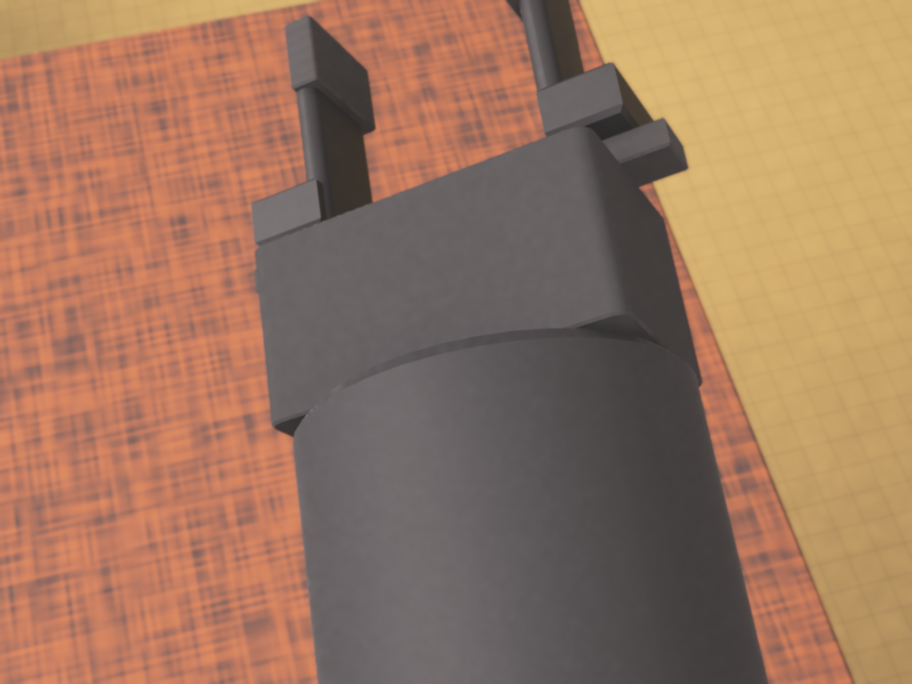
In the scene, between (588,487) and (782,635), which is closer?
(588,487)

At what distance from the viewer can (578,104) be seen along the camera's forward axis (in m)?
0.241

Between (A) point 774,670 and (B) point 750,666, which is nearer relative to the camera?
(B) point 750,666

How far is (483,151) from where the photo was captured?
59.0cm

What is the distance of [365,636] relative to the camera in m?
0.204

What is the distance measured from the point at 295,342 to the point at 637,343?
0.062m

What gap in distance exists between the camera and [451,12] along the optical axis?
2.061 feet

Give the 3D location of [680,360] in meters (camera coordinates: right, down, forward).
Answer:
(0.038, 0.003, 0.228)

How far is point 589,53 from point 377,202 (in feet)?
1.309

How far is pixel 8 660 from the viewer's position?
479 mm

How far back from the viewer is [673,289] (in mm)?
252

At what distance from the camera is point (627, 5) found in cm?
157.1

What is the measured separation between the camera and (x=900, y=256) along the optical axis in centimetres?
141.0

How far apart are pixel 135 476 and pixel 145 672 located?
0.077 metres

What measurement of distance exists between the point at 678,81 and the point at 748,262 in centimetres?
24.8

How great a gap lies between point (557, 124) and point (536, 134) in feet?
1.174

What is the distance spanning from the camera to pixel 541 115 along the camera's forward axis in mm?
244

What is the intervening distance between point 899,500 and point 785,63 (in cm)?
53.9

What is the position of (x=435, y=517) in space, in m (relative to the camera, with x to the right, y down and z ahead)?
(-0.003, 0.027, 0.202)

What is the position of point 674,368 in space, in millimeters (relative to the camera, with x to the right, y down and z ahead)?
(37, 4, 224)

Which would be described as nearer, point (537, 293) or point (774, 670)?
point (537, 293)
